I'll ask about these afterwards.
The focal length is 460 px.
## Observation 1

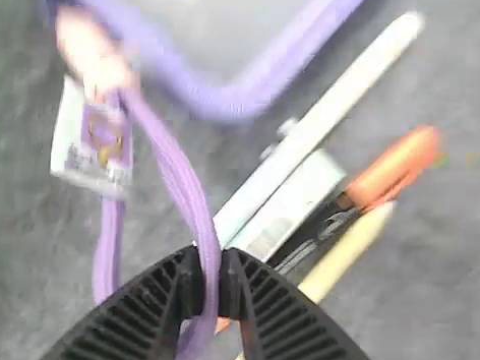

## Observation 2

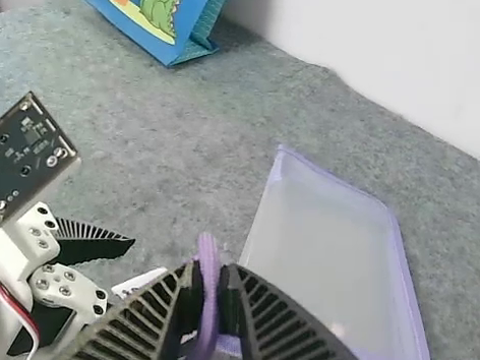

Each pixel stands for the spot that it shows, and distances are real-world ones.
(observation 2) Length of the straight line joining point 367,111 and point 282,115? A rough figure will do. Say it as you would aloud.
Ten centimetres
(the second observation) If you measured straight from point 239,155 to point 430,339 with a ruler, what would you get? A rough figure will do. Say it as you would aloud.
Twenty-four centimetres
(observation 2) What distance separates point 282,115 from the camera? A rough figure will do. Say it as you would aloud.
Fifty-two centimetres
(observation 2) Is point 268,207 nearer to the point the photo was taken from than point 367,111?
Yep
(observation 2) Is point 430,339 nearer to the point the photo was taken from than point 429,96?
Yep
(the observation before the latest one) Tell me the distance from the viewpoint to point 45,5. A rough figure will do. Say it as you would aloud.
Twenty centimetres
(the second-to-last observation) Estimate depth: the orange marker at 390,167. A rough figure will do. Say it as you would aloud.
Twenty centimetres
